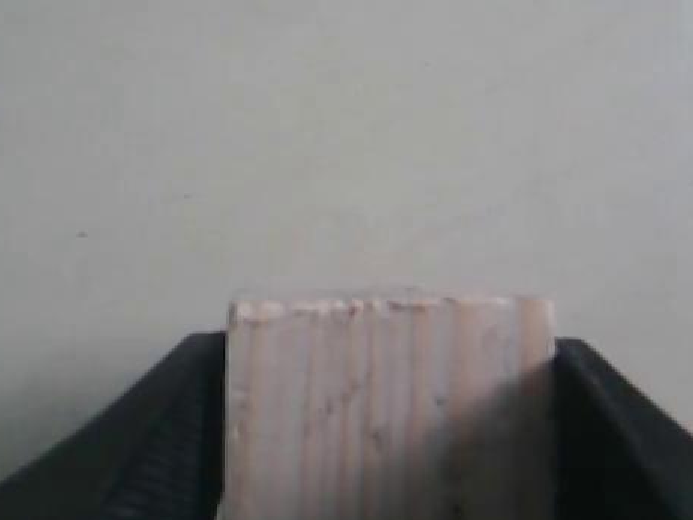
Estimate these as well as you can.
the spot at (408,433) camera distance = 4.1 in
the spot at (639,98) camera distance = 7.8 in
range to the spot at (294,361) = 4.0 in
